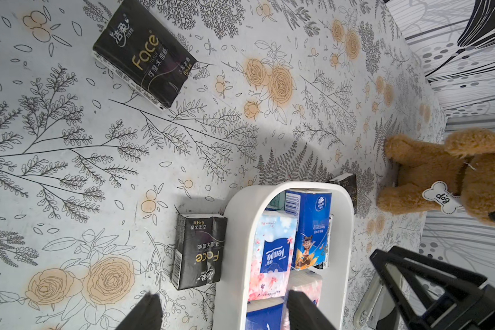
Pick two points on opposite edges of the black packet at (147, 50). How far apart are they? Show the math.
Real size ~ 4.9 cm
Edges: (124, 79), (166, 29)
Size in pixels = sqrt((166 - 124)**2 + (79 - 29)**2) = 65 px
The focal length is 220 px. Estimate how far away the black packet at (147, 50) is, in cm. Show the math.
Depth = focal length * real size / size in pixels = 220 * 4.9 / 65 = 16.6 cm
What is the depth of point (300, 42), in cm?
27.9
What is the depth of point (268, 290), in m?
0.203
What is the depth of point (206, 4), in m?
0.208
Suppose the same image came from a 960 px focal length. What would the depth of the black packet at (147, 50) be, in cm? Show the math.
Depth = focal length * real size / size in pixels = 960 * 4.9 / 65 = 72.4 cm
